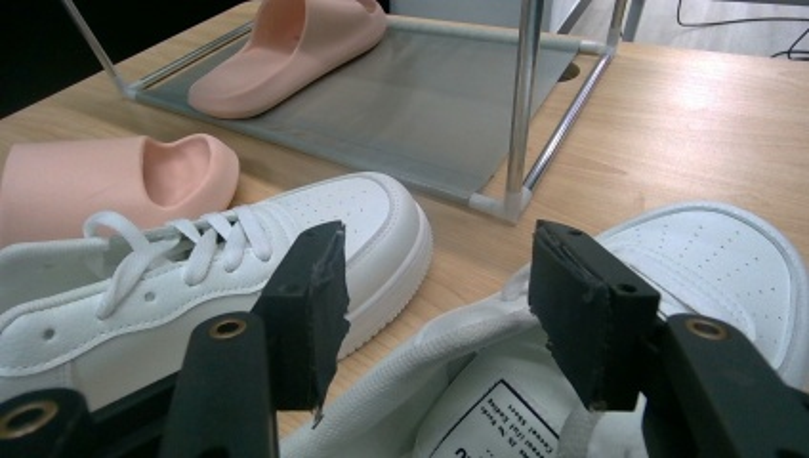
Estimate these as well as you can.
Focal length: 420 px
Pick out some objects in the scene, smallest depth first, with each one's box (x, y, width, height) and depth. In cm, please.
1. white sneaker: [0, 174, 431, 236]; 14.8 cm
2. white sneaker: [280, 202, 529, 256]; 15.2 cm
3. pink slipper: [0, 134, 239, 114]; 25.3 cm
4. gray metal shoe rack: [63, 0, 580, 223]; 25.8 cm
5. pink slipper: [189, 0, 198, 118]; 45.4 cm

